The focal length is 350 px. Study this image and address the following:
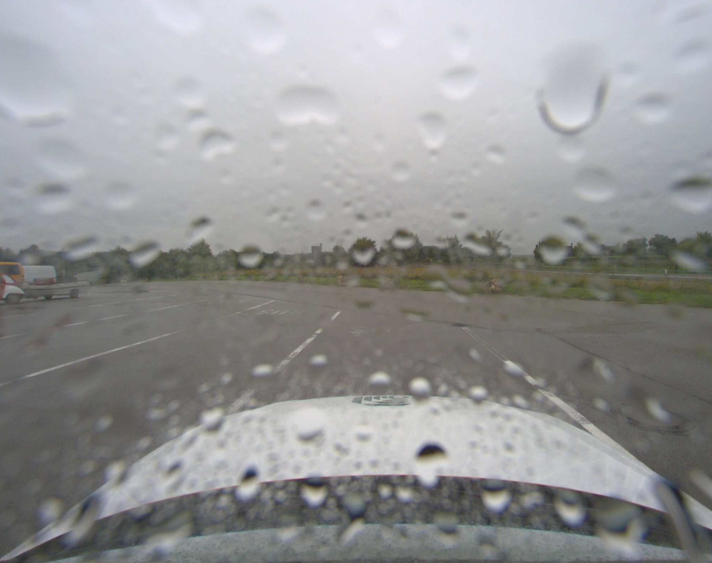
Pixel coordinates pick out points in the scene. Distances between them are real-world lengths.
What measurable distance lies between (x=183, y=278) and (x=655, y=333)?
219 ft

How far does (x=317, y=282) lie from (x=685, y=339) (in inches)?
863

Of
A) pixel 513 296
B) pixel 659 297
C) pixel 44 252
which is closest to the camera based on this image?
pixel 659 297

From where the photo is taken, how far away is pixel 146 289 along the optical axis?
2693 cm

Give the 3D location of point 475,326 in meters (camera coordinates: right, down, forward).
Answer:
(3.04, 1.12, 8.66)

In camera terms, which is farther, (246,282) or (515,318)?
(246,282)

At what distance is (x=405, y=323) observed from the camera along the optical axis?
930 cm

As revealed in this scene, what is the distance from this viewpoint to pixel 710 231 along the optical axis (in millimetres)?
69822

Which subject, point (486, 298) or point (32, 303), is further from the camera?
point (32, 303)

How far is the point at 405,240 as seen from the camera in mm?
54756

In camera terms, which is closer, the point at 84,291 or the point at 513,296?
the point at 513,296

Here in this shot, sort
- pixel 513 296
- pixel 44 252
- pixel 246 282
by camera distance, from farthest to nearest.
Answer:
pixel 44 252
pixel 246 282
pixel 513 296

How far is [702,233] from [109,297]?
102 metres

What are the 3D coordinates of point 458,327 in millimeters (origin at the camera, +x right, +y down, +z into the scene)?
(2477, 1094, 8224)

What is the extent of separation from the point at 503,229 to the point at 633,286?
53.9 m

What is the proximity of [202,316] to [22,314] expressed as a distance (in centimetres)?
1162

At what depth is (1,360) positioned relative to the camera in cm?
632

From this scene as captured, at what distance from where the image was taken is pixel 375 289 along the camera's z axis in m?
19.8

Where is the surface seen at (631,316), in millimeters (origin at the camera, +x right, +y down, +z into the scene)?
(7091, 881, 8521)

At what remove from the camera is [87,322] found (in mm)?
10432

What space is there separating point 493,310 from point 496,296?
12.6 feet

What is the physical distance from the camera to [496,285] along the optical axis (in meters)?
15.1

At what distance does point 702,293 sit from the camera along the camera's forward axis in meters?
11.2
